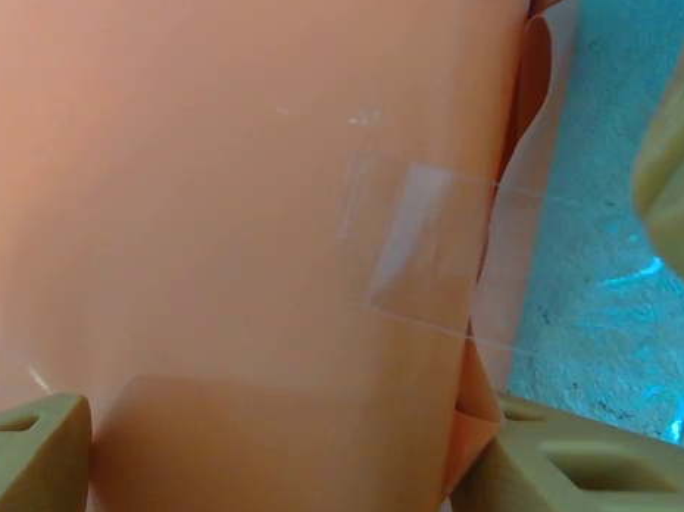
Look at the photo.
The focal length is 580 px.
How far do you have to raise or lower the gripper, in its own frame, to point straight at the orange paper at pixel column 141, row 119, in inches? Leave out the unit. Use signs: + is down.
-1.6

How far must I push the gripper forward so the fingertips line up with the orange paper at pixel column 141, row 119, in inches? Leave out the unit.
1.1

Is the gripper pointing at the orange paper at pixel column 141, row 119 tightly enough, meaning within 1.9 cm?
No.

